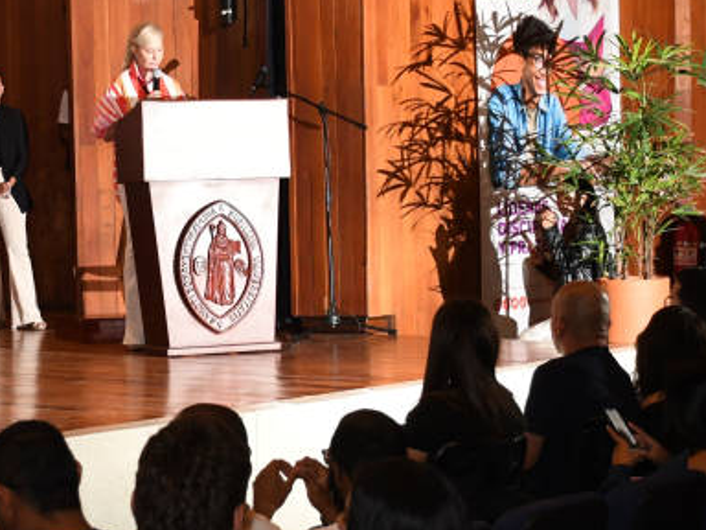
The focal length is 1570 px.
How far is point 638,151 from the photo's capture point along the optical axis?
7524 mm

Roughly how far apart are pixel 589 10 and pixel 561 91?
2.09ft

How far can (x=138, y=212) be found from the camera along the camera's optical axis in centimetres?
623

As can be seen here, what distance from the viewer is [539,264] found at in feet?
25.3

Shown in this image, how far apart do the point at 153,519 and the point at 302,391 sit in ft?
9.49

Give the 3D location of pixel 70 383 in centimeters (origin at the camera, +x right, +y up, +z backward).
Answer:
(-102, -43, -562)

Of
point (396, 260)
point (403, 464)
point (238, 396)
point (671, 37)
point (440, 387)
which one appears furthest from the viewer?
point (671, 37)

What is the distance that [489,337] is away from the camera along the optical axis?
152 inches

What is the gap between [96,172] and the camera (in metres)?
8.05

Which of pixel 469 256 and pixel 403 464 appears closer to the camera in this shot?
pixel 403 464

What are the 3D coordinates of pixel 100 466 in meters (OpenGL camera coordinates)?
(-0.71, -0.57, -4.40)

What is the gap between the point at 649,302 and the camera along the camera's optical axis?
292 inches

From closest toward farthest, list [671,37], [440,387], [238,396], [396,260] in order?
[440,387] < [238,396] < [396,260] < [671,37]

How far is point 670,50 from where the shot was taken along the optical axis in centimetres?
800

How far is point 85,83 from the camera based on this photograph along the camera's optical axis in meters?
7.93

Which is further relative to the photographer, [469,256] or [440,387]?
[469,256]

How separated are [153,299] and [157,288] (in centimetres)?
9

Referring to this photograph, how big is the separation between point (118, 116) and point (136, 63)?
10.0 inches

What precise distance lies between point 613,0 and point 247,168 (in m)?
3.22

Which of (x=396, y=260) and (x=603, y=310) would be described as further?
(x=396, y=260)

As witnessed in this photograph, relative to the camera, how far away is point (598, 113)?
8.16 metres

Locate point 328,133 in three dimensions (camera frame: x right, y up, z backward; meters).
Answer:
(-0.12, 0.64, -7.68)

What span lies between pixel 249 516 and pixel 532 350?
374cm
